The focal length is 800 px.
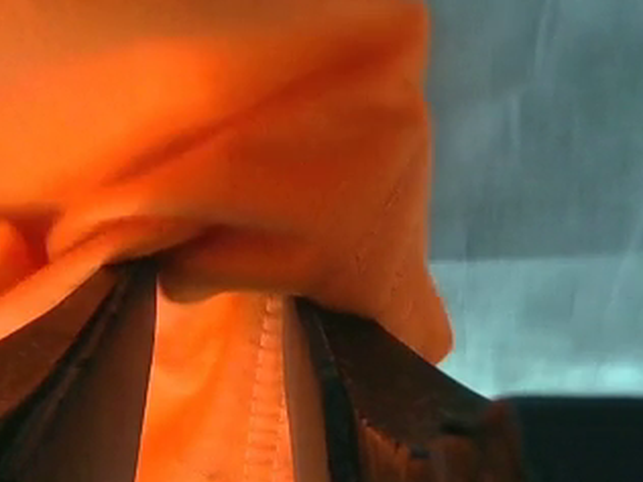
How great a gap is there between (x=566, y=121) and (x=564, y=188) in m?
0.01

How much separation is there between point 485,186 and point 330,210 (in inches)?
1.09

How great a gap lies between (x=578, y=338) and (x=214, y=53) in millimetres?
89

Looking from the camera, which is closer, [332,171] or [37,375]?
[37,375]

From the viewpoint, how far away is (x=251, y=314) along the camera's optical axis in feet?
0.47

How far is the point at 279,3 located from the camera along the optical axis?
105 millimetres

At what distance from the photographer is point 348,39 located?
0.358ft

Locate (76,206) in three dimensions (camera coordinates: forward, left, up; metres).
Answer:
(0.135, 0.042, 0.006)

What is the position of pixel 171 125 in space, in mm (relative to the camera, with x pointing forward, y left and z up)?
(121, 23, 18)

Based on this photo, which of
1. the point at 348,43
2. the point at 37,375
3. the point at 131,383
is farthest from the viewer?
the point at 131,383

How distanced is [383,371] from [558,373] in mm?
85

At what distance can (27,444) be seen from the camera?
0.07 meters

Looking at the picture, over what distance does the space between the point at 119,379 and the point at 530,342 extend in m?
0.08

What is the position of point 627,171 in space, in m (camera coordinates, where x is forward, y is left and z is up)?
(0.125, -0.046, 0.011)

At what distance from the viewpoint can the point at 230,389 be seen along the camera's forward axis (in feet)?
0.50

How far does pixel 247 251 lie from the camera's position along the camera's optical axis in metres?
0.13

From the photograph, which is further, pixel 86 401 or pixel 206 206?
pixel 206 206

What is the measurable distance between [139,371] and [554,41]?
84 mm

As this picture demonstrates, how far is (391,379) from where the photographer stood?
0.09 meters

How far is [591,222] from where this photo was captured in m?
0.13

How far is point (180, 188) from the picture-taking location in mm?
123

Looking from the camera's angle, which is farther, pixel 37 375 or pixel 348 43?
pixel 348 43

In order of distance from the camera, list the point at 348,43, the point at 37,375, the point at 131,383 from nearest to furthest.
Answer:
the point at 37,375 < the point at 348,43 < the point at 131,383
